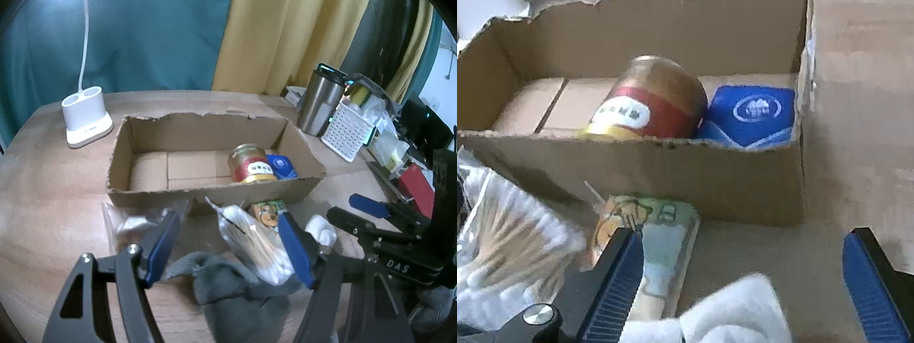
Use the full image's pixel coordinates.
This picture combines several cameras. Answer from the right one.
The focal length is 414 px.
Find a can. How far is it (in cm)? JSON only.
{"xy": [648, 100], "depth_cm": 20.2}
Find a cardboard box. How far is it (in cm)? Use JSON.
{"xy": [641, 171], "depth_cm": 18.2}
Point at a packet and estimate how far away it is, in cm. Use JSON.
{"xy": [752, 111], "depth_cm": 22.7}
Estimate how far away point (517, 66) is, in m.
0.314
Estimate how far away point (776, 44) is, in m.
0.260
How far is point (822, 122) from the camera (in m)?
0.248
